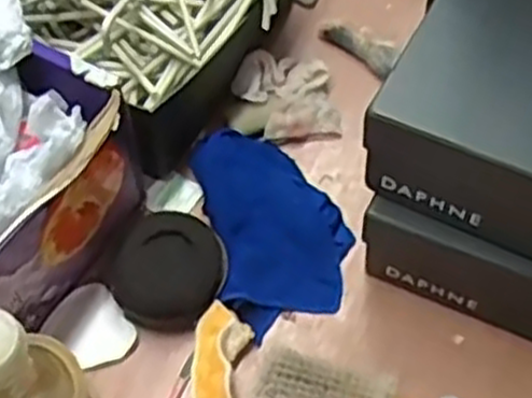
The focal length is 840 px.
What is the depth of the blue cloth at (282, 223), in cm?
70.1
